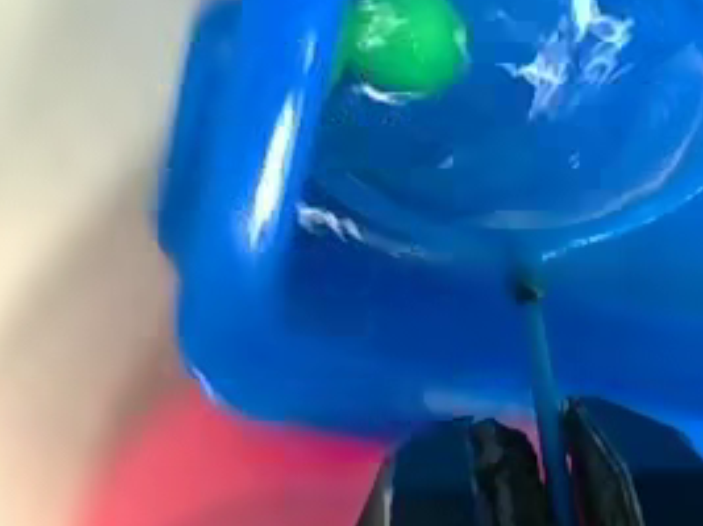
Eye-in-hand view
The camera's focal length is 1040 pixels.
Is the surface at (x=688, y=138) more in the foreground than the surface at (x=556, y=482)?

No

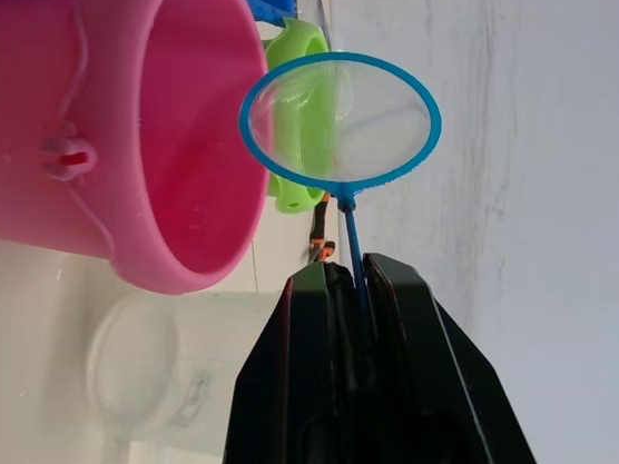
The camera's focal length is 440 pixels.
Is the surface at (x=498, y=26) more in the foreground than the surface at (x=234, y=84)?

No

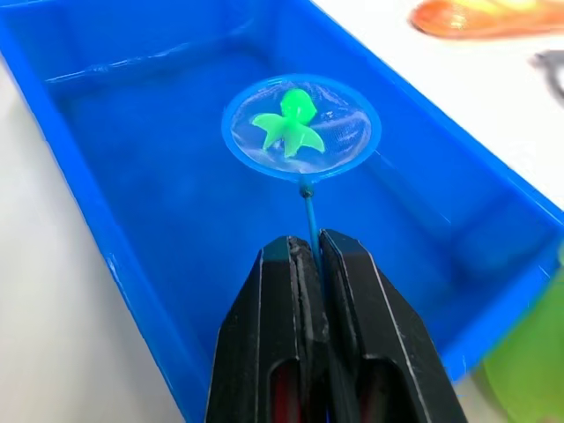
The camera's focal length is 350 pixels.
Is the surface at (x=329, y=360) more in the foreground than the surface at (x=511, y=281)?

Yes

